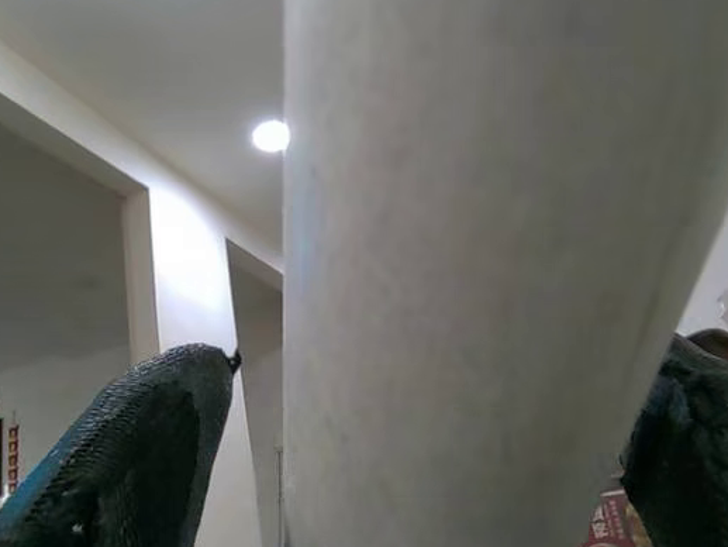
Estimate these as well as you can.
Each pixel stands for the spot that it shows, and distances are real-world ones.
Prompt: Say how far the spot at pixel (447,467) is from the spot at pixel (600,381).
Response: Approximately 2.1 cm

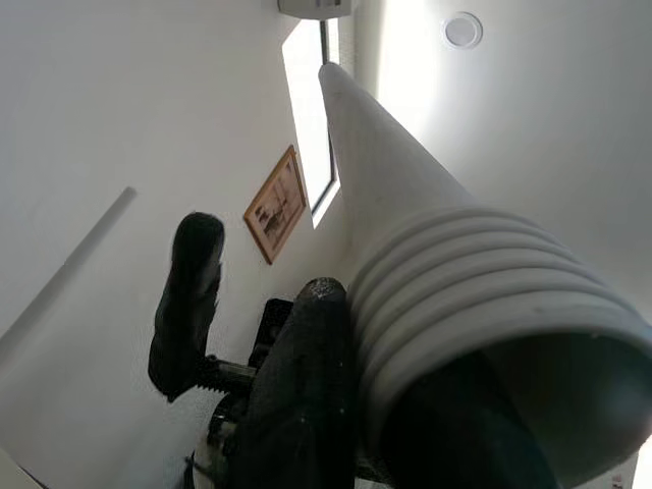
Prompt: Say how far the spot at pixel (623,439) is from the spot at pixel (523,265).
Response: Approximately 3.5 cm

